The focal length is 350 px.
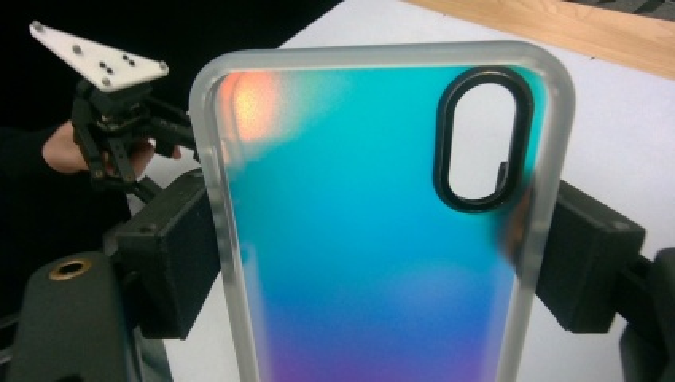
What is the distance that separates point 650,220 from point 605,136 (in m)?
0.082

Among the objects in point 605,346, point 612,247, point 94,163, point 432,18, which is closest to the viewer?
point 612,247

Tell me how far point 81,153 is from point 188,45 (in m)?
0.802

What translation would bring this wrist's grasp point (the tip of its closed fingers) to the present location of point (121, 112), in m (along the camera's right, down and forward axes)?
(-0.203, -0.078, 0.198)

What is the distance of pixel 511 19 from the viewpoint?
444mm

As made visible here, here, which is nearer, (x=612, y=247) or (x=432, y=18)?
(x=612, y=247)

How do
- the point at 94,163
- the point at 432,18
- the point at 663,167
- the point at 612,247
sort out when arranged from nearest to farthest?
the point at 612,247, the point at 663,167, the point at 94,163, the point at 432,18

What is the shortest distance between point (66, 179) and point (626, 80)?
1.786 feet

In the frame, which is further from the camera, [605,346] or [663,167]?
[663,167]

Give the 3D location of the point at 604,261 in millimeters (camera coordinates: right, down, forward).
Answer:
(52, 14, 67)

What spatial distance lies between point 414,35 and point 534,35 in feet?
0.469

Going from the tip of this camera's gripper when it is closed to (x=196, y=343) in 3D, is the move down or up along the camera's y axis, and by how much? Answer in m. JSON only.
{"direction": "down", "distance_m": 0.130}

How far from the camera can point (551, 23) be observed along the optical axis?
0.416 metres

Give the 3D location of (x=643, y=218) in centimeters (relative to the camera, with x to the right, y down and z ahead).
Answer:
(21.4, 2.0, 23.9)

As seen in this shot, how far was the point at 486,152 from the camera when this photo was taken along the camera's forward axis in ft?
1.044

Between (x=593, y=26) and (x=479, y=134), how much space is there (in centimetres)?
21.0

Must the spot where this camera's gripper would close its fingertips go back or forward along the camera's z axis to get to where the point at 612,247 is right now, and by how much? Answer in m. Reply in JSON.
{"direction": "back", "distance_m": 0.047}

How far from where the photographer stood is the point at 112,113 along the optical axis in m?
0.303

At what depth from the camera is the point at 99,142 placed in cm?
30.6

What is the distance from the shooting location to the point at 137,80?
0.294 metres

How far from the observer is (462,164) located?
1.046 ft

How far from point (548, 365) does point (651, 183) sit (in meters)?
0.156

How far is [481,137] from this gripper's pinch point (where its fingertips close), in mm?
258

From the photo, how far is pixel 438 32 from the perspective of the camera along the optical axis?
1.468 feet

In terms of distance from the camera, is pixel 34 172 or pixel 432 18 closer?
pixel 34 172

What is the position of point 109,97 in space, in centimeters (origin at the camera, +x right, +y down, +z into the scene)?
(-19.0, -7.8, 28.7)

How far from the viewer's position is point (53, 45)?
10.37 inches
